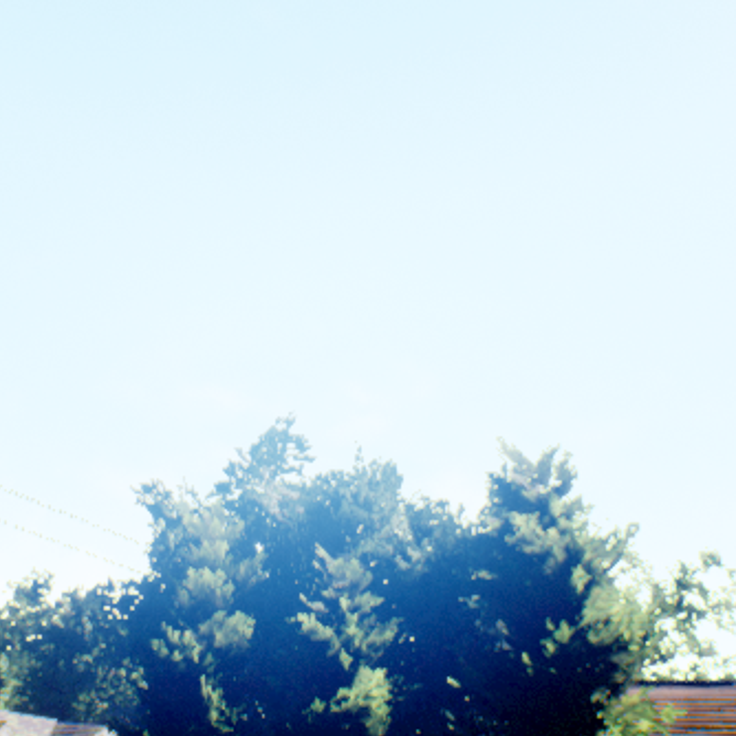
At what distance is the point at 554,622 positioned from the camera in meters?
13.0

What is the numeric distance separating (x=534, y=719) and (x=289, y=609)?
8664 mm

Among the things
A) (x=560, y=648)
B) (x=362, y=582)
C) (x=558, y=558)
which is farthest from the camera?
(x=362, y=582)

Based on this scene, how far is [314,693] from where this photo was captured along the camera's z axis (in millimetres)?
14414

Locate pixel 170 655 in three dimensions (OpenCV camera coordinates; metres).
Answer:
(-4.53, 6.37, 15.80)

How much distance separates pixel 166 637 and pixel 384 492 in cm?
830

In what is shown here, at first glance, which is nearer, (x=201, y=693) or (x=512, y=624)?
(x=512, y=624)

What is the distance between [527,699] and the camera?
39.3 feet

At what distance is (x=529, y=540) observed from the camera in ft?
42.8

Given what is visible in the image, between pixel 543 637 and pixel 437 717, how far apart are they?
13.5 meters

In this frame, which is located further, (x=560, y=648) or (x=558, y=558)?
(x=558, y=558)

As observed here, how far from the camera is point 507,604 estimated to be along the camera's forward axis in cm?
1322

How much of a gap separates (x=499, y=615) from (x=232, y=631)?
6799 millimetres

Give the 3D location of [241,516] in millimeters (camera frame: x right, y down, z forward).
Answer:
(-4134, 4594, 21995)

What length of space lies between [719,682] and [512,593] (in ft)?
27.3

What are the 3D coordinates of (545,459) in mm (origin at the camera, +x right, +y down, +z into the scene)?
(3199, 1696, 14250)

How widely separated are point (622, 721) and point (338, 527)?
9.32 metres

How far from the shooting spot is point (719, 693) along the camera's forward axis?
18120 mm

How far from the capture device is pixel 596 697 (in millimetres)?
13049

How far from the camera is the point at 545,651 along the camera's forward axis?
11.9 metres

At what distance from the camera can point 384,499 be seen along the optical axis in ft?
67.3

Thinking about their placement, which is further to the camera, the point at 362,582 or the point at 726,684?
the point at 726,684

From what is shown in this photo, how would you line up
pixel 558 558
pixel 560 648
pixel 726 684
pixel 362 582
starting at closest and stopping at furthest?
pixel 560 648, pixel 558 558, pixel 362 582, pixel 726 684
